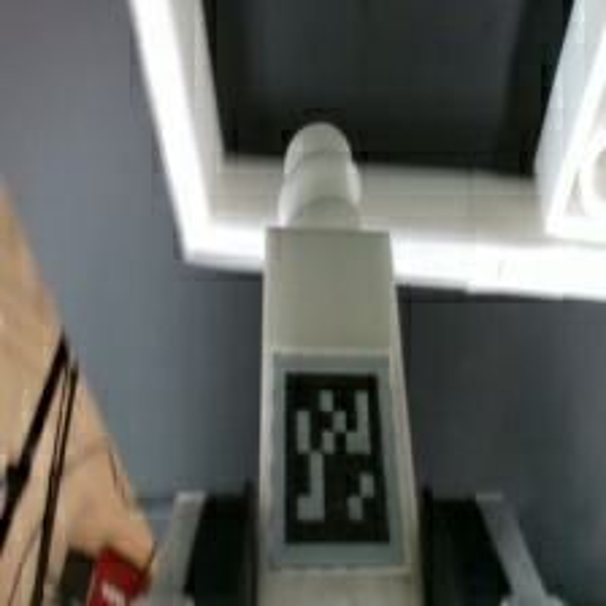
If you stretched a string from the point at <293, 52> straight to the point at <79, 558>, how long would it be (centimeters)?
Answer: Somewhere around 221.4 centimeters.
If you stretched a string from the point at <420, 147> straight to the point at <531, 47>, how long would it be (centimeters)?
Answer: Somewhere around 6.1 centimeters.
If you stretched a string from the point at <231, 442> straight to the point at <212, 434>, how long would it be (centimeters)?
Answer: Somewhere around 2.0 centimeters.
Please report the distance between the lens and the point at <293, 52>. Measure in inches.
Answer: Depth: 9.1 inches.
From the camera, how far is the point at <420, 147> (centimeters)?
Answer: It's roughly 24.7 centimeters from the lens.
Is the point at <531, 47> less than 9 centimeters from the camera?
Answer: No.
